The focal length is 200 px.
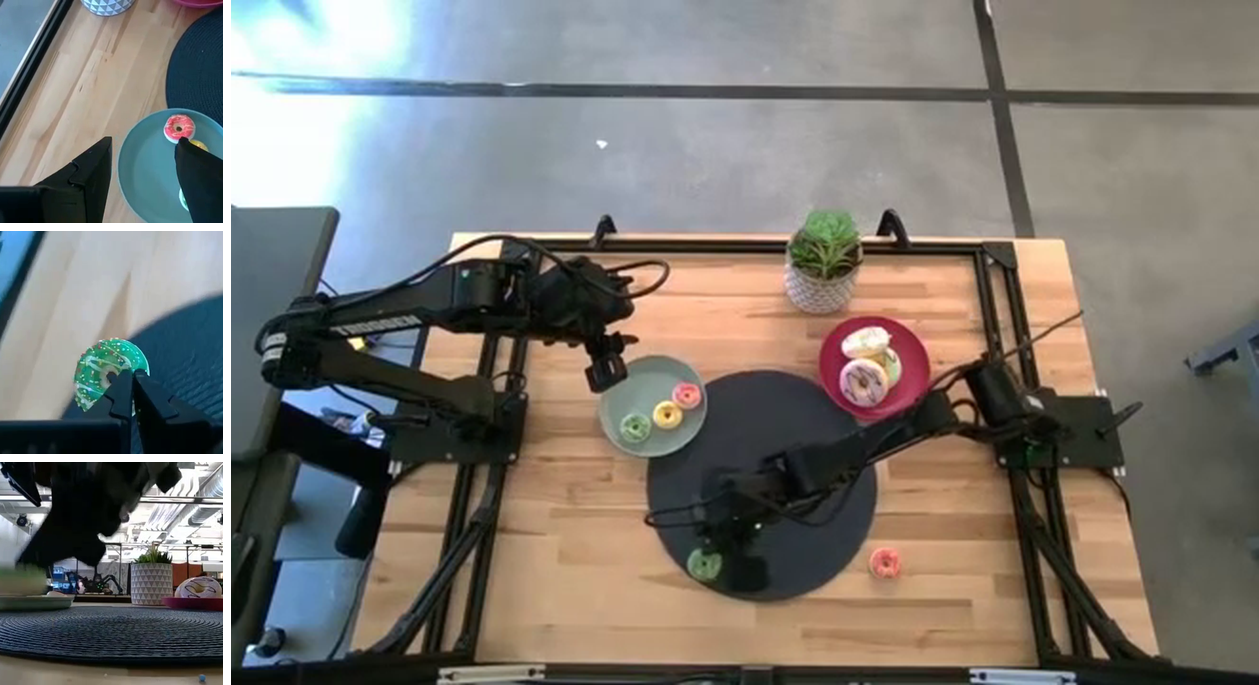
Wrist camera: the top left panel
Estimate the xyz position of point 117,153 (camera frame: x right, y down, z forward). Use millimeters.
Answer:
(11, 75, 354)

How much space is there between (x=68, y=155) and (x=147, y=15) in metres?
0.329

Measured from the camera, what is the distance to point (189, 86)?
36.0cm

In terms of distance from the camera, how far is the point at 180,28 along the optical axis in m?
0.400

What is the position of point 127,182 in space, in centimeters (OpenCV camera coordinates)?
(2.8, 11.8, 33.0)

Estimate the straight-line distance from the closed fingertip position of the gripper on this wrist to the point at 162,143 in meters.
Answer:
0.245

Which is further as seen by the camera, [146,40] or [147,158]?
[146,40]

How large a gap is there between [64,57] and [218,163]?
415 millimetres

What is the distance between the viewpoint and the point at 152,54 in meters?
0.397

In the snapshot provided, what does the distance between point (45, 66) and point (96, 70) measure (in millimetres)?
112

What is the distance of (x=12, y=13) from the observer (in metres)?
1.958

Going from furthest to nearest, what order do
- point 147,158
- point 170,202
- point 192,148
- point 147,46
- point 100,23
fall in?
point 100,23, point 147,46, point 147,158, point 170,202, point 192,148

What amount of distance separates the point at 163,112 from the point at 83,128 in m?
0.151

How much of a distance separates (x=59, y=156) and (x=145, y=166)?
160 mm

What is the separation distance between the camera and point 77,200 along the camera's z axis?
56 millimetres

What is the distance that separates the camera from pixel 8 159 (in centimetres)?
39.8

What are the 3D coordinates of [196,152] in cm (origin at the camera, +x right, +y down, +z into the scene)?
(3.6, 1.7, 8.2)

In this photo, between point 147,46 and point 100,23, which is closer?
point 147,46

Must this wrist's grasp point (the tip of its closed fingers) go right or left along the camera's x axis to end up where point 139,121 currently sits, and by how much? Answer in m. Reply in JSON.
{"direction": "right", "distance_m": 0.029}

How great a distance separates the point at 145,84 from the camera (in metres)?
0.381

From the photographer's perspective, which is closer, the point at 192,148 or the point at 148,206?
the point at 192,148

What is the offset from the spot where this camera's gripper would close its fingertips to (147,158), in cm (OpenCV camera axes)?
(4.3, 6.1, 23.0)

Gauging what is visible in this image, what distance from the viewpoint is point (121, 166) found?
0.338 m

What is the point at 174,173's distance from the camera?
32.3 centimetres

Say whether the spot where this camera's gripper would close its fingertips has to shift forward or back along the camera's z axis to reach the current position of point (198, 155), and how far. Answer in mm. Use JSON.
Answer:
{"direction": "back", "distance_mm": 31}

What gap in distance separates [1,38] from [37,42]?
1.759m

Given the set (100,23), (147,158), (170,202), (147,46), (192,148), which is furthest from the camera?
(100,23)
